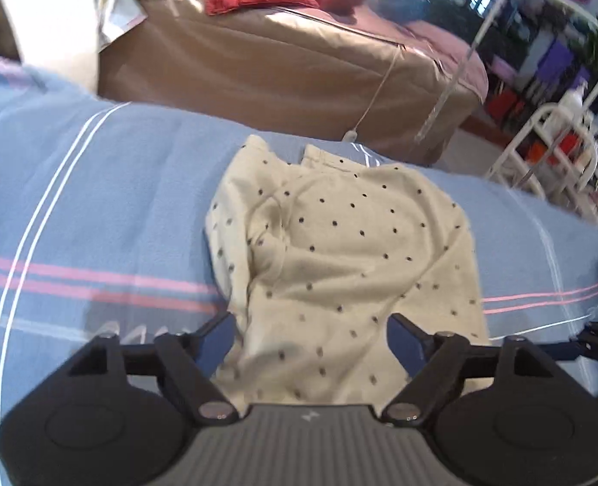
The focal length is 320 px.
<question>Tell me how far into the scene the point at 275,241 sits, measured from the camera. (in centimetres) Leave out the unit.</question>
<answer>22.0</answer>
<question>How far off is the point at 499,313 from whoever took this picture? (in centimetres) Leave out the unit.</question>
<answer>25.4</answer>
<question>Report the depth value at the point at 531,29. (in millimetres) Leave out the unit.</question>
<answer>2169</answer>
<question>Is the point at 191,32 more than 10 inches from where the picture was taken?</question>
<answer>Yes</answer>
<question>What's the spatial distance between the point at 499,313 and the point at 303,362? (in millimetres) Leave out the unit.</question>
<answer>202</answer>
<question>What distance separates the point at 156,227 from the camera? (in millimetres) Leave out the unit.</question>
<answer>205</answer>
